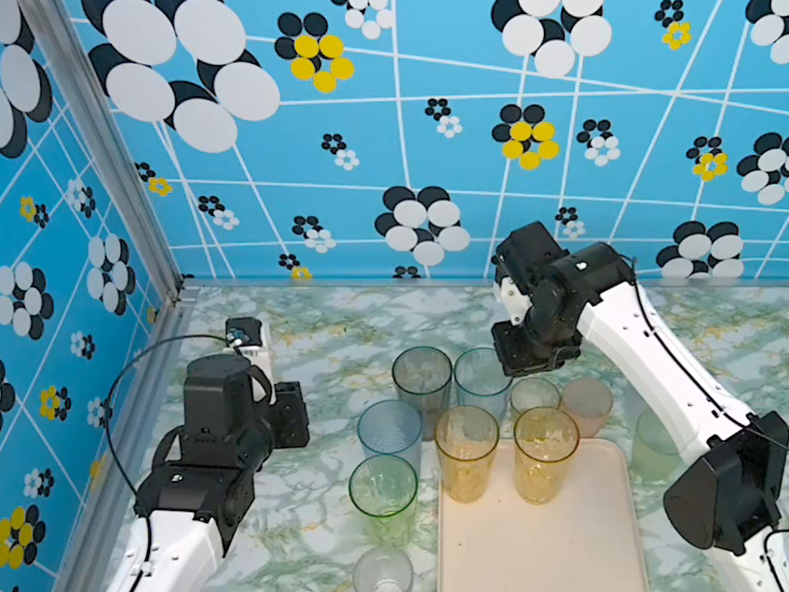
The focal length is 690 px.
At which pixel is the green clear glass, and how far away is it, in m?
(382, 489), 0.908 m
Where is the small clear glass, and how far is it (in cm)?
(381, 575), 89.0 cm
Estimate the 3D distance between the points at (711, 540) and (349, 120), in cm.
76.8
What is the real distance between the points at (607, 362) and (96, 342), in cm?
79.6
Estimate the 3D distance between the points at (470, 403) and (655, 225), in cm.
50.2
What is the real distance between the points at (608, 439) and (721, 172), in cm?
46.8
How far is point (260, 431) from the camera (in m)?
0.684
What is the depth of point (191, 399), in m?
0.597
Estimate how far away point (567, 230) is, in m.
1.196
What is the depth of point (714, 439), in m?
0.595
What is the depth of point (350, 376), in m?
1.106
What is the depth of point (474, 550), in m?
0.908
